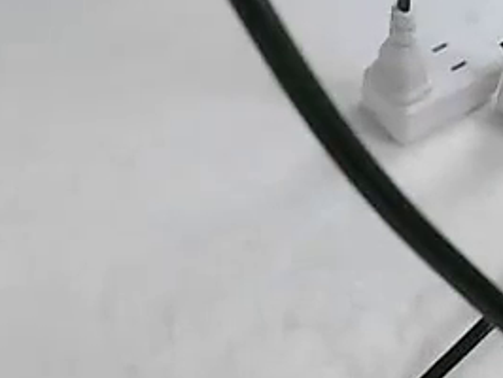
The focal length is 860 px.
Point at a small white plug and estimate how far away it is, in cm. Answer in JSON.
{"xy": [420, 85], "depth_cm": 28.7}
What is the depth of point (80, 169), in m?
0.307
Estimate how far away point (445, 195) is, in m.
0.287
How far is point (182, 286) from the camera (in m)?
0.282
